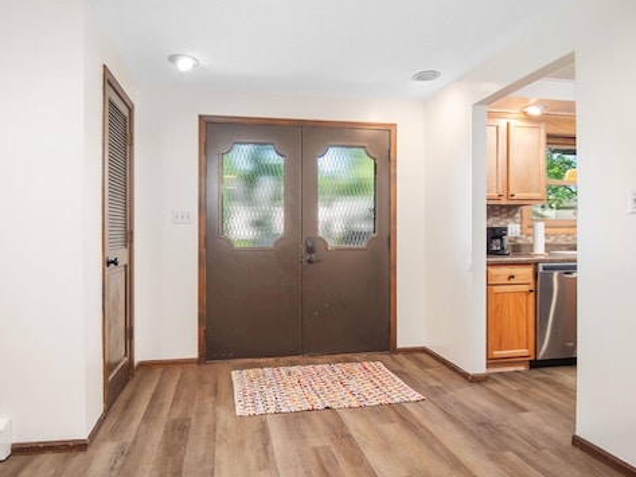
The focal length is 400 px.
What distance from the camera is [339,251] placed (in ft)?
12.2

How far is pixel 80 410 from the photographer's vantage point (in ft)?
6.64

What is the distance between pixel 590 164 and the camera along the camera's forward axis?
216 cm

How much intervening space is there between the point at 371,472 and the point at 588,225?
5.42 ft

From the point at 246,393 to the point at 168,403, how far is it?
20.8 inches

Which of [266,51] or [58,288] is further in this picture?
[266,51]

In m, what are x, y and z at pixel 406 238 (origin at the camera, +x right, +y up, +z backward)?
(0.83, 0.00, -3.88)

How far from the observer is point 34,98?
6.44ft

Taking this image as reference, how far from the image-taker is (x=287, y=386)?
116 inches

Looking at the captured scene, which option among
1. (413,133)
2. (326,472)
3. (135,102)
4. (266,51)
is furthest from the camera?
(413,133)

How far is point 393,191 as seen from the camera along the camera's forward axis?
3.83 metres

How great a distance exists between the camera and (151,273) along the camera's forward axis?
3.35 meters

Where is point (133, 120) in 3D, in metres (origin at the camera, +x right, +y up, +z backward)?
(-1.54, 0.98, -3.25)

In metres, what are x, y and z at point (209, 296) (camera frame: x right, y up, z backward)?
(-0.96, -0.51, -3.46)

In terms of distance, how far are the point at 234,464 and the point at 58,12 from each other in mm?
2454

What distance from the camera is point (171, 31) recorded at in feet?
7.95

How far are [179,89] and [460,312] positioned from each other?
301cm

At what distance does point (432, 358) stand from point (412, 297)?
569 mm

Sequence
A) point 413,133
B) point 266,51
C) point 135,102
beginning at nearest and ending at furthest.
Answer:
point 266,51
point 135,102
point 413,133

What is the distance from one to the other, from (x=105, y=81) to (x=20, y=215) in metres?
0.99

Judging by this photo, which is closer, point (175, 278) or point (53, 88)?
point (53, 88)

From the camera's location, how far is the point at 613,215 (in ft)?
6.68

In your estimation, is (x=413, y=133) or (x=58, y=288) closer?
(x=58, y=288)
